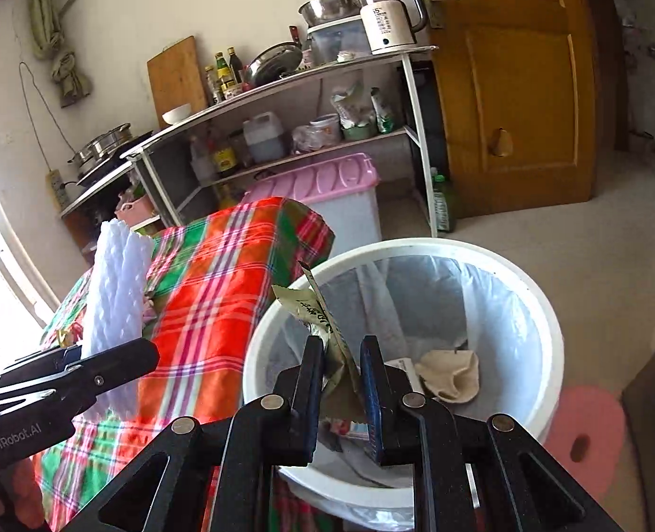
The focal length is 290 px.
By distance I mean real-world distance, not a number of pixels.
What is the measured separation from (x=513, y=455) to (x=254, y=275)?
0.996 feet

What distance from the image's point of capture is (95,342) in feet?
0.352

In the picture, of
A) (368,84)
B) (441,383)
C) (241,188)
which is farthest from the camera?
(241,188)

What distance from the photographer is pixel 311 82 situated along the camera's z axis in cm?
113.7

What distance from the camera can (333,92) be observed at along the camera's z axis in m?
0.940

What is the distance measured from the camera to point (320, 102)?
119.0cm

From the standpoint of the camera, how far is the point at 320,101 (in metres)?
1.187

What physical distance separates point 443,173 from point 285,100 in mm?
771

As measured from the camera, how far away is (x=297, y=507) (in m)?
0.186

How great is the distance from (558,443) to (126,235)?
0.606 meters

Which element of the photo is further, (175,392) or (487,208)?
(487,208)

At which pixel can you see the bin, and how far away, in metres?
(436,251), 0.274 metres

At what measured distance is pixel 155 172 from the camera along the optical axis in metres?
0.971

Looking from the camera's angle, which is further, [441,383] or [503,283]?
[441,383]

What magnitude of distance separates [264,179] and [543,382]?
1276 mm

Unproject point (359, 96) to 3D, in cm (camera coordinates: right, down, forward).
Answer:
(12.3, -67.6, 101.7)

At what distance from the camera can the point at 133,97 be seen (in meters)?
1.130

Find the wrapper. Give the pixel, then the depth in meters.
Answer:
[327,329], 0.125 meters

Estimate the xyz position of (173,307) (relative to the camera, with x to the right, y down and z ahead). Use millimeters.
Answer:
(-187, 49, 317)
